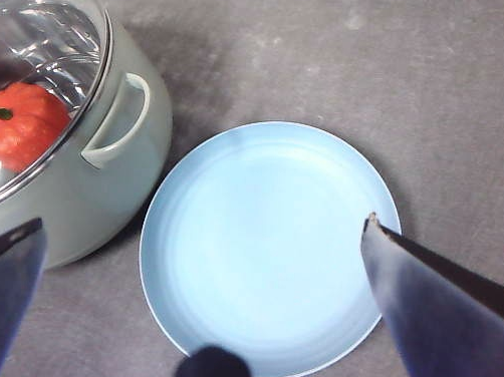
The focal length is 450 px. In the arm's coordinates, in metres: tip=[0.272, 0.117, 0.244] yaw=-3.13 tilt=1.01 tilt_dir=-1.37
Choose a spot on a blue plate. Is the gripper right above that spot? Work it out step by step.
Blue plate: pixel (252, 270)
Spot straight below the gripper: (296, 361)
Gap right in the image ≈ -0.027 m
Gap up in the image ≈ 0.066 m
Image right, in the arm's axes = (cos(yaw), sin(yaw)) = (cos(-3.13), sin(-3.13)) = (-1.000, -0.012)
Image up, in the arm's axes = (-sin(yaw), cos(yaw)) = (0.012, -1.000)
Move = gap right × image right + gap up × image up = -0.027 × (-1.000, -0.012) + 0.066 × (0.012, -1.000) = (0.028, -0.066) m
Goal = tip + move = (0.272, 0.117) + (0.028, -0.066) = (0.300, 0.051) m
Length of the move = √(0.028² + (-0.066)²) = 0.072 m
Lined up (within 0.02 m)? 0.072 ≥ 0.02, so no
